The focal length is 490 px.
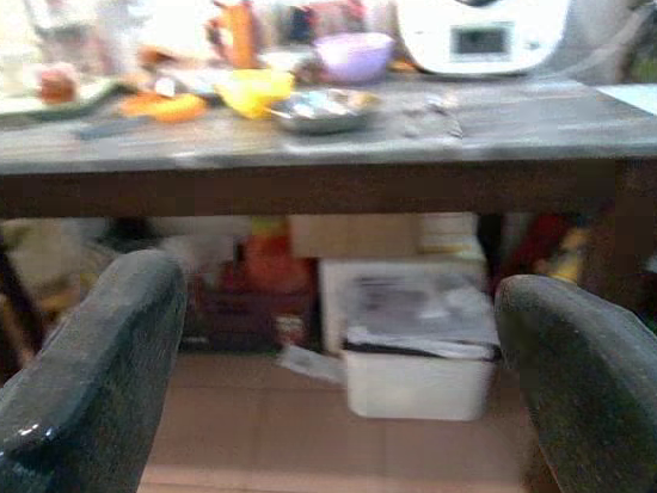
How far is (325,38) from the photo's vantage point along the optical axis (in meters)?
0.996

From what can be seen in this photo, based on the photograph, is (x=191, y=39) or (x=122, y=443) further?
(x=191, y=39)

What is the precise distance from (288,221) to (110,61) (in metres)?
0.571

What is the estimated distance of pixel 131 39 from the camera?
1133 millimetres

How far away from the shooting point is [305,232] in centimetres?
114.4

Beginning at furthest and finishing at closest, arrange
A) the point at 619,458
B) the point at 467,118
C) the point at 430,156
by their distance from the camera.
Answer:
the point at 467,118 → the point at 430,156 → the point at 619,458

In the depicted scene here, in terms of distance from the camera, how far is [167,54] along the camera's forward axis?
2.949ft

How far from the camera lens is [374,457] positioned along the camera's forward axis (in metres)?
1.016

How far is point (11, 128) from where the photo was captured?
766mm

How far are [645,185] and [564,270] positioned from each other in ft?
1.226

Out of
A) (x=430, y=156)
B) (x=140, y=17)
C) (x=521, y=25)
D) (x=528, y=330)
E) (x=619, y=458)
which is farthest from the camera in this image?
(x=140, y=17)

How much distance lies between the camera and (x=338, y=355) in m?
1.256

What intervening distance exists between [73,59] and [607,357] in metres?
1.124

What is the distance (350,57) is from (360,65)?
22 mm

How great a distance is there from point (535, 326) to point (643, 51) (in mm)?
1198

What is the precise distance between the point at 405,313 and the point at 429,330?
6.4cm

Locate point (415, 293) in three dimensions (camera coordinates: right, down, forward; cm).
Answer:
(18.9, 10.2, 107.1)

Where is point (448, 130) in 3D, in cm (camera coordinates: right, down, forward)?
(15.0, -14.5, 61.3)

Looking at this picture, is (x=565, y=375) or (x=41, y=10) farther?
(x=41, y=10)

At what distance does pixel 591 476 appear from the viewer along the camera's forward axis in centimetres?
7.2

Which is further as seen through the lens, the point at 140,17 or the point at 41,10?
the point at 140,17

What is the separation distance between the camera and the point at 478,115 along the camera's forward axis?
0.679 meters

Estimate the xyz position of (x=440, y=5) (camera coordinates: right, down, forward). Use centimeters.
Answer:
(20.8, -45.1, 91.6)
